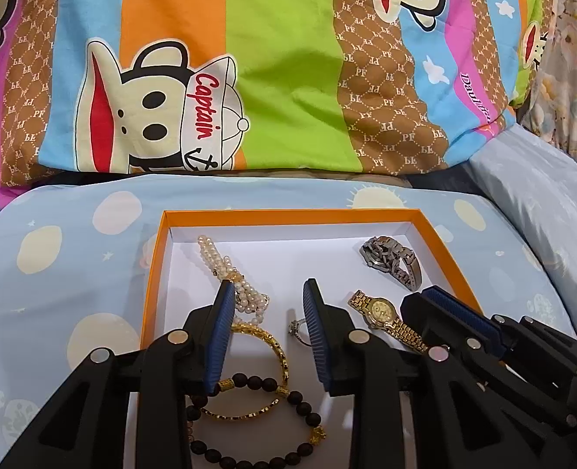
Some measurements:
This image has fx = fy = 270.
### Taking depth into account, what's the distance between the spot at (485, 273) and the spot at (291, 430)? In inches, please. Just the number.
8.9

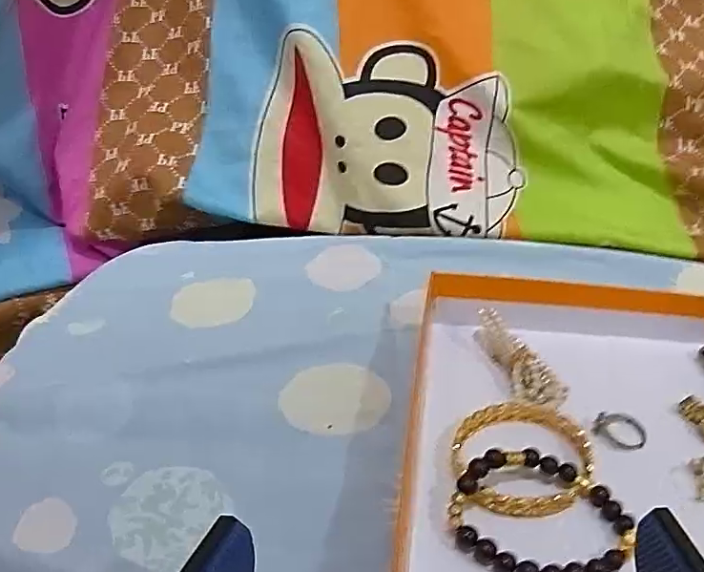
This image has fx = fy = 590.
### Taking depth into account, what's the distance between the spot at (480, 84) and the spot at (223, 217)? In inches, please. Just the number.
9.0

